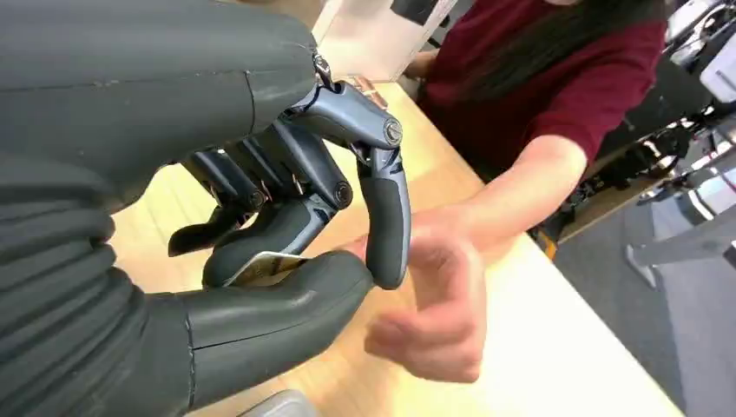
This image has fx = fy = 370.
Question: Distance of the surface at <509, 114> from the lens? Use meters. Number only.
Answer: 0.604

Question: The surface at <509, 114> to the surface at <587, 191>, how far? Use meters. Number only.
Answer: 1.627

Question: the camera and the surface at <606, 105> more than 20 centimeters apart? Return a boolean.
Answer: True

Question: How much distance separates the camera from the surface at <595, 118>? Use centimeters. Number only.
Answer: 46.8

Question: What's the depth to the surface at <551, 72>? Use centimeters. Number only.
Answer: 54.6

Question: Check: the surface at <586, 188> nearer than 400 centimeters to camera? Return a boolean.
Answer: True

